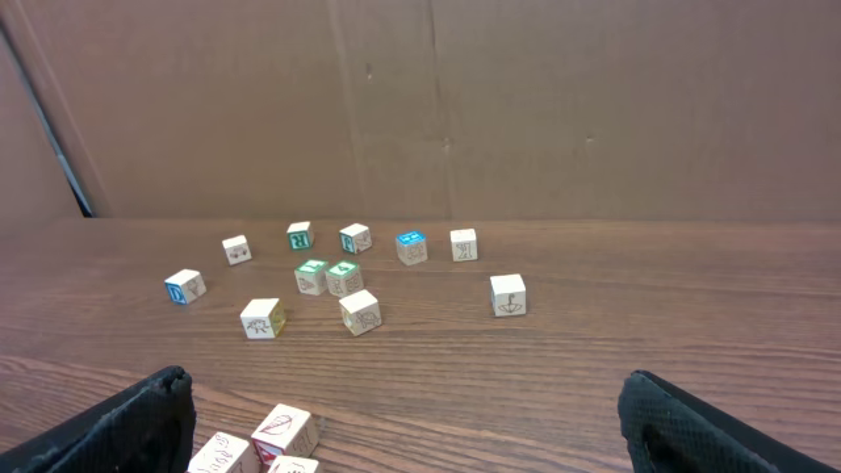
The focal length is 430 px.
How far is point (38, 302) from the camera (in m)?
0.58
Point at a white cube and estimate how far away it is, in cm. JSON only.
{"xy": [506, 284], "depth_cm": 42.2}
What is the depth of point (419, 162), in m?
0.64
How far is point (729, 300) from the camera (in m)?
0.40
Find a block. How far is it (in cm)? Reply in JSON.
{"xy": [185, 283], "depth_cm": 51.4}
